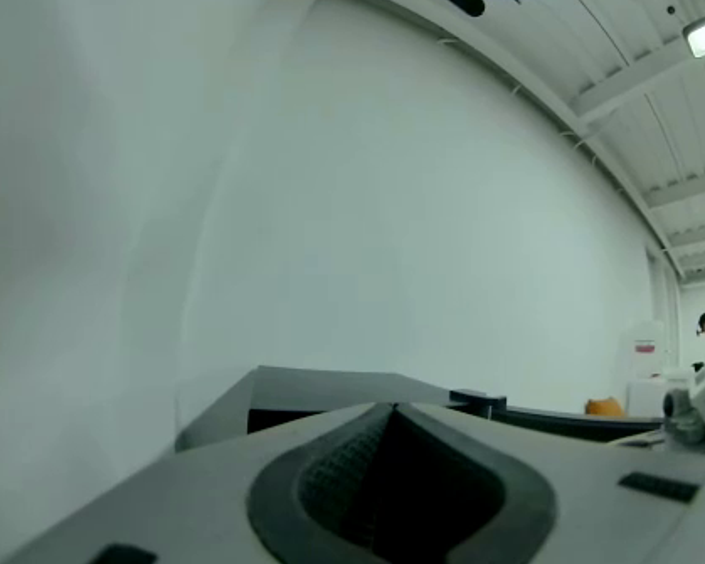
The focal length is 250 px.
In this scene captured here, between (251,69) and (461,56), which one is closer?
(251,69)

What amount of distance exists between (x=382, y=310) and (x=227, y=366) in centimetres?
42.3

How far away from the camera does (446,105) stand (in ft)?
2.98

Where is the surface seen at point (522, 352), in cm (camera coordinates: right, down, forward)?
(70.7, 30.7, 90.9)

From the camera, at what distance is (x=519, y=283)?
0.93 meters

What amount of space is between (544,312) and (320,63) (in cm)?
139.0

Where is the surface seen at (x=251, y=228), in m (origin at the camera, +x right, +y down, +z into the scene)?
(-0.250, -0.131, 0.607)

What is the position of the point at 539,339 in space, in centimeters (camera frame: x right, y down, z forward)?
(83.6, 26.9, 95.4)

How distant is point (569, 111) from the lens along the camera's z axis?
1228 mm

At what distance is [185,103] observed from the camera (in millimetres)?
533

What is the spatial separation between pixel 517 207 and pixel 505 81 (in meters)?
0.90

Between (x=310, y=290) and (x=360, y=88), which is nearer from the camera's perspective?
(x=310, y=290)

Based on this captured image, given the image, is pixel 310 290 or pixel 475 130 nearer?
pixel 310 290

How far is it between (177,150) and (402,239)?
26.08 inches

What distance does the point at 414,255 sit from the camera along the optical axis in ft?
2.54

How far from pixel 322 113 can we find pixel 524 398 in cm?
133.6

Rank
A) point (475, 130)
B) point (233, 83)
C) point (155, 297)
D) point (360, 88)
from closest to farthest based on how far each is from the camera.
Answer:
1. point (155, 297)
2. point (233, 83)
3. point (360, 88)
4. point (475, 130)

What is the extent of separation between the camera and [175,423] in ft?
1.53

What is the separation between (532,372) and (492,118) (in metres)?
1.24

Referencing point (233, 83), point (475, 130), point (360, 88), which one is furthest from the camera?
point (475, 130)

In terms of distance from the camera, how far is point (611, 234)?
1.37 metres

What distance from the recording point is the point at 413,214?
0.79 m

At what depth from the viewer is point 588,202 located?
1.27 metres
